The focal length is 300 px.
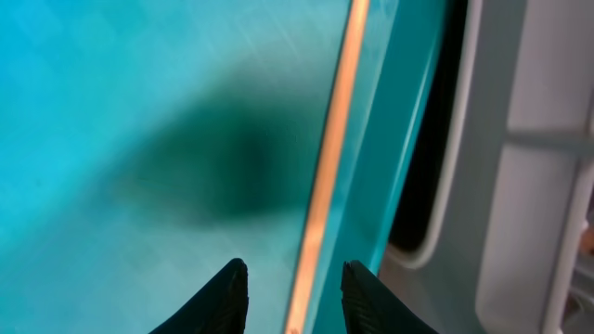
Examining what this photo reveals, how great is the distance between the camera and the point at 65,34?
10.3 centimetres

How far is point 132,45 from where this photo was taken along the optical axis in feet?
0.351

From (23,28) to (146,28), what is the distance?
0.128 ft

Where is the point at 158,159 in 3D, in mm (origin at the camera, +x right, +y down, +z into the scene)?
(-52, -3, 115)

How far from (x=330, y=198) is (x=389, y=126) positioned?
0.124 feet

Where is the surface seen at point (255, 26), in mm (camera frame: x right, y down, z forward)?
(-14, -52, 112)

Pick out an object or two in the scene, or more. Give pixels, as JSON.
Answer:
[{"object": "grey dish rack", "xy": [538, 186]}]

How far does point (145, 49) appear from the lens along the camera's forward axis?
0.108 meters

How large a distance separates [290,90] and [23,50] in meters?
0.093

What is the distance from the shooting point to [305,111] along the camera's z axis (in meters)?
0.120

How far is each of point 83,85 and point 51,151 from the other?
0.027 m

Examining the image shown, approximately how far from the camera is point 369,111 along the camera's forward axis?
0.125 meters

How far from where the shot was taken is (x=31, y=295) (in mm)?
118

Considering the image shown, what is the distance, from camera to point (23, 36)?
101mm

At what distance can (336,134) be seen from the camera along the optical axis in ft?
0.404
